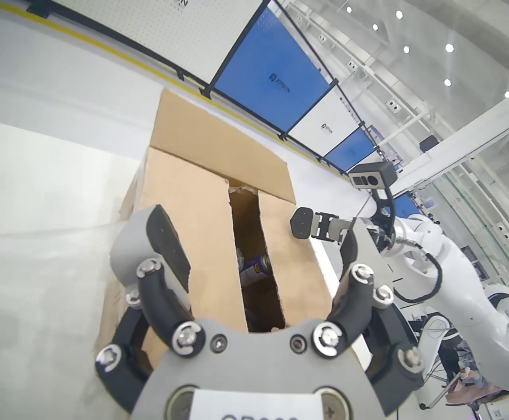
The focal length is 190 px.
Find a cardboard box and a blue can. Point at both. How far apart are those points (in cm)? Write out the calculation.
Cardboard box: pixel (225, 191), depth ≈ 28.6 cm
Blue can: pixel (257, 269), depth ≈ 34.9 cm
Gap in the image plane ≈ 14.4 cm
Depth gap = 34.9 - 28.6 = 6.3 cm
Total distance = sqrt(gap in the image plane^2 + depth gap^2) = sqrt(14.4^2 + 6.3^2) = 15.7 cm
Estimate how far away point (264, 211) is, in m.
0.33
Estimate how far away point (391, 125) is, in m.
6.65
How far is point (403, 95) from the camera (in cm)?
629.1
